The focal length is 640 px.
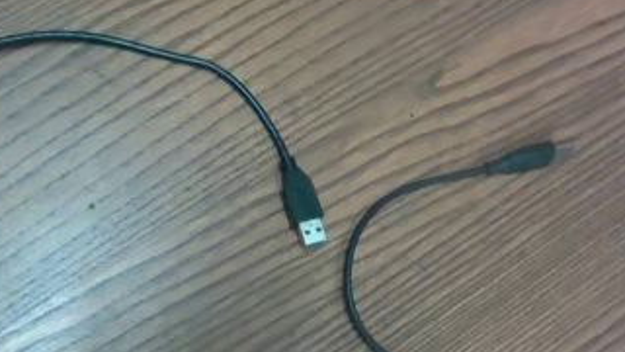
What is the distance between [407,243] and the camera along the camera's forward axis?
353mm

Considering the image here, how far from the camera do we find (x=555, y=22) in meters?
0.41

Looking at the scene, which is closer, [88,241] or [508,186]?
[88,241]

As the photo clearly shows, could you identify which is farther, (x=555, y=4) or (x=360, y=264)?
(x=555, y=4)

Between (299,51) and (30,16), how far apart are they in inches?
5.77

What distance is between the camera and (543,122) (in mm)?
392

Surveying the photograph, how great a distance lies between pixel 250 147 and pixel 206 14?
0.08m

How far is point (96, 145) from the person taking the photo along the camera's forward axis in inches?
12.46

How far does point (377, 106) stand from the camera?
0.37 meters

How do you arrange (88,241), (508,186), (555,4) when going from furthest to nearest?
(555,4) > (508,186) > (88,241)

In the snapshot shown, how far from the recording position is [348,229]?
13.59 inches

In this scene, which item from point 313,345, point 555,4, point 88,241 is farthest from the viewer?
point 555,4

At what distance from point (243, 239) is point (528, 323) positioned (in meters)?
0.16

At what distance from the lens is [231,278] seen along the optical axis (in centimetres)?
32.1

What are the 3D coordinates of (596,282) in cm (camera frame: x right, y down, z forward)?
(15.2, 5.9, 37.9)

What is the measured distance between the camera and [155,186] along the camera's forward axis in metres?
0.32

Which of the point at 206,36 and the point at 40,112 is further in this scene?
the point at 206,36

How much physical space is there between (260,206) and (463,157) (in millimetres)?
118

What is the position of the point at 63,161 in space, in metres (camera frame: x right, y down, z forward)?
(-0.127, -0.008, 0.310)

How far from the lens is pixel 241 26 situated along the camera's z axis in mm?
354

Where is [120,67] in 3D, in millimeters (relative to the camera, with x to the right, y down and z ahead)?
(-102, -58, 329)

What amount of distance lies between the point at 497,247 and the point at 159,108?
0.646 ft

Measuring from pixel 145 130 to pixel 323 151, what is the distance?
96 millimetres
